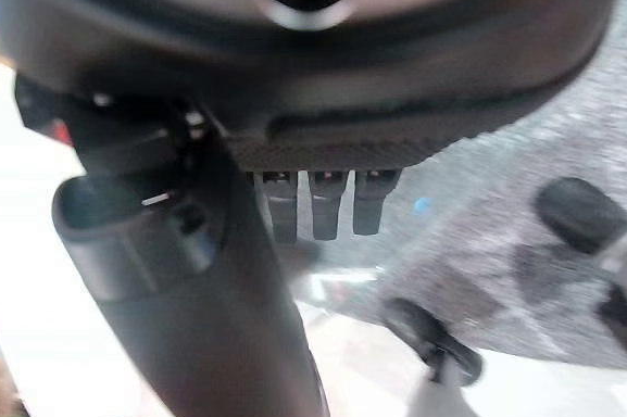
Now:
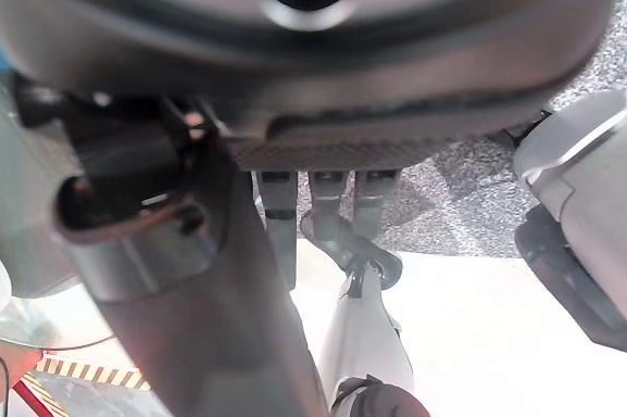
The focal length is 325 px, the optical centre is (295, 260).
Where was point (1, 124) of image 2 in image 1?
hidden
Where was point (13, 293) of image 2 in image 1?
hidden
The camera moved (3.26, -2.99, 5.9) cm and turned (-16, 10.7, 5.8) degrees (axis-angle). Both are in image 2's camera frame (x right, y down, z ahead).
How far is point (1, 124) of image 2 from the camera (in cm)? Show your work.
In image 1: hidden, so can't triangulate
Estimated depth ≈ 24.4 cm
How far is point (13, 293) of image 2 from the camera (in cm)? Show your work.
In image 1: hidden, so can't triangulate
Estimated depth ≈ 25.8 cm
